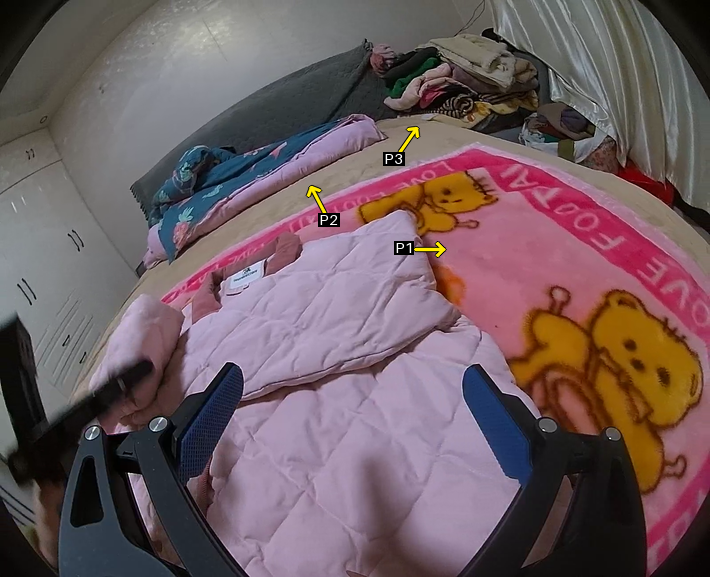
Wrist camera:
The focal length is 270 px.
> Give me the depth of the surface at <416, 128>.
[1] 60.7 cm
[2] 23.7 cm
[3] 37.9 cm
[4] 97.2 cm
4
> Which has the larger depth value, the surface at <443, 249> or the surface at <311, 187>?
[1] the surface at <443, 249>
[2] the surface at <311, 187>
2
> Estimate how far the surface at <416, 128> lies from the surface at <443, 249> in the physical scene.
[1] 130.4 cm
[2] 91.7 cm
2
